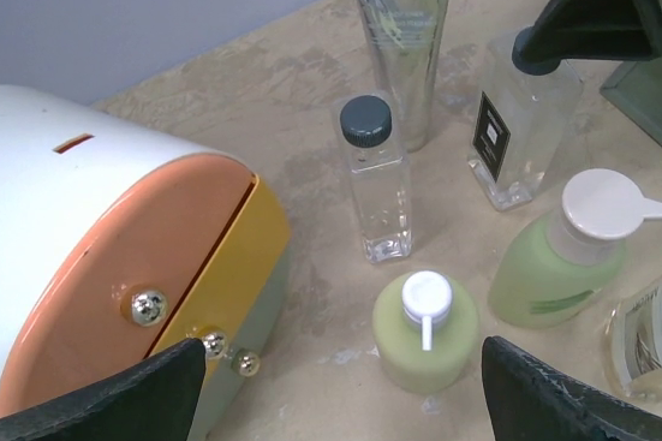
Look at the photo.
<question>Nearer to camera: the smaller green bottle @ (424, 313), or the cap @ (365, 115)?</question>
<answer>the smaller green bottle</answer>
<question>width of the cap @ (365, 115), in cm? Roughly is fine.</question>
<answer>about 4 centimetres</answer>
